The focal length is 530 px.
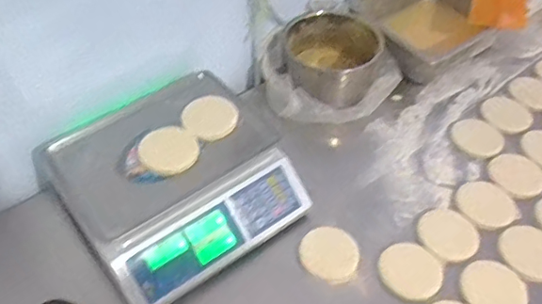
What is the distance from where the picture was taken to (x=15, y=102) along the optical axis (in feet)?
3.298

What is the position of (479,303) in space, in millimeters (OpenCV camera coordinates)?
(317, 231, 831)

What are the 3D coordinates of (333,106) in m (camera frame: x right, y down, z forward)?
(0.124, -0.090, 1.061)

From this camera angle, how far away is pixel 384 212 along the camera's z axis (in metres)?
0.928

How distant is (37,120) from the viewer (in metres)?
1.031

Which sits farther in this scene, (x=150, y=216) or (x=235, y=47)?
(x=235, y=47)

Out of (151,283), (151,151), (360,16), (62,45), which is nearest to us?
(151,283)

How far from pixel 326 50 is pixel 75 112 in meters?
0.548

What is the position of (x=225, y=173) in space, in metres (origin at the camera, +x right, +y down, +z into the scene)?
(-0.075, 0.036, 0.876)

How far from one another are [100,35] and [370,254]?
65.4 centimetres

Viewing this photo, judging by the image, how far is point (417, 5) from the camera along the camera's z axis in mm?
1314

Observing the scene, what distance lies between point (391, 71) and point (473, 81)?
20.9cm

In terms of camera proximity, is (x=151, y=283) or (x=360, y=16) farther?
(x=360, y=16)

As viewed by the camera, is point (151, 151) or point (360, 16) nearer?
point (151, 151)

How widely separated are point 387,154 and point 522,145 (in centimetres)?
26.4

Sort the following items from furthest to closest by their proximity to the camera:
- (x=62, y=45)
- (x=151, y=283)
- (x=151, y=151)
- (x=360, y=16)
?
(x=360, y=16)
(x=62, y=45)
(x=151, y=151)
(x=151, y=283)

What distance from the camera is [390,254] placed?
2.847 ft

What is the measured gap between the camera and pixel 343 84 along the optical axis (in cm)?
107.0

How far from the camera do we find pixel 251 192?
874 millimetres

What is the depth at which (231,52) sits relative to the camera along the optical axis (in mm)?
1076

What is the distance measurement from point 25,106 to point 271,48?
0.499m

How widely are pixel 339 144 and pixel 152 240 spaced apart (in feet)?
1.368

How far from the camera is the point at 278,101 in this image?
41.83 inches
